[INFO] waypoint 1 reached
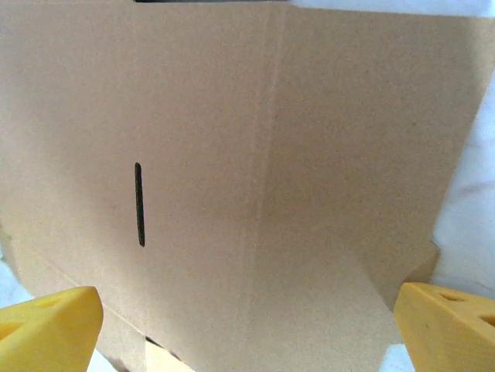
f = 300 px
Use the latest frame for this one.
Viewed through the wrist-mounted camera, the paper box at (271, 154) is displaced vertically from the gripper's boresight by 0.04 meters up.
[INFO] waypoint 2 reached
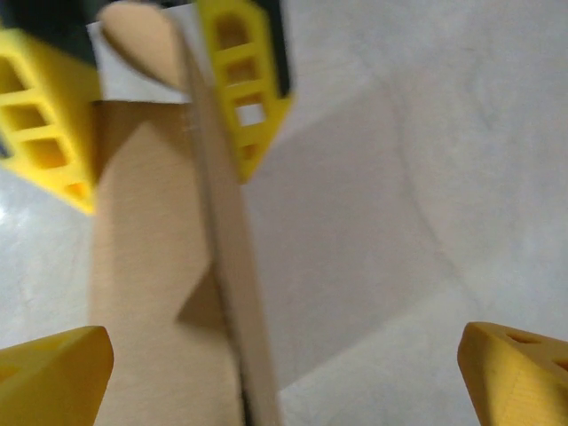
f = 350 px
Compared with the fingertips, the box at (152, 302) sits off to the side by 0.04 meters to the left.
